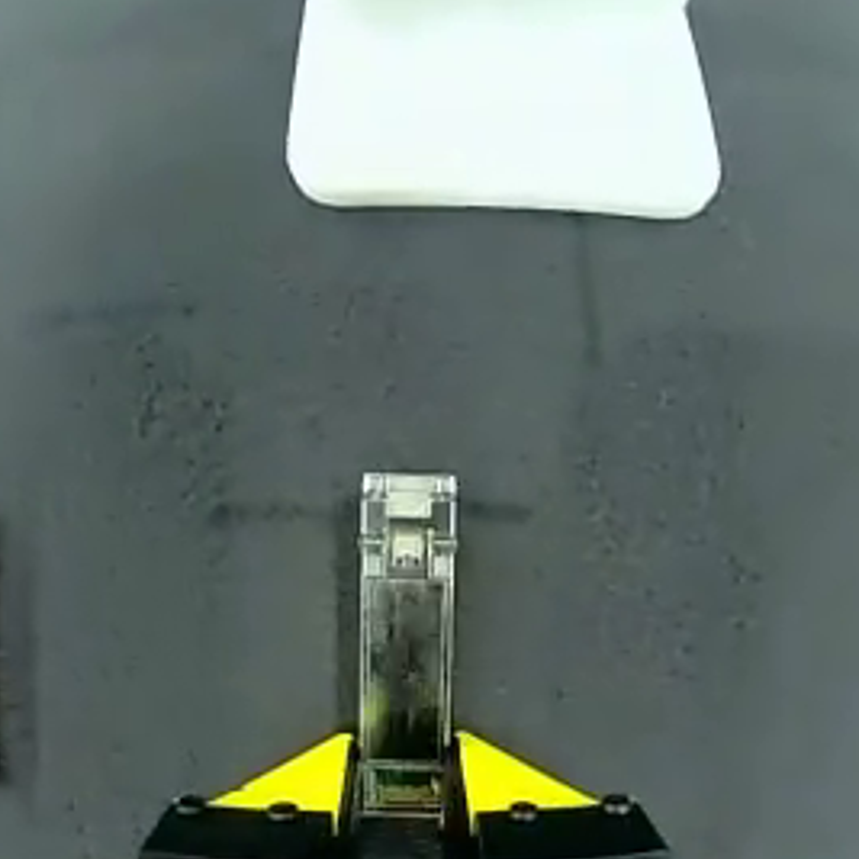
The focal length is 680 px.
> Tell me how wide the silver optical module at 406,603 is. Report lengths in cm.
1.5 centimetres.
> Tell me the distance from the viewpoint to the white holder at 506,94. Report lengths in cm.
11.1 centimetres.
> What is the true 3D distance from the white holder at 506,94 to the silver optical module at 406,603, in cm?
9.3 centimetres.
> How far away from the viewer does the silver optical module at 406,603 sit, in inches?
4.2 inches.
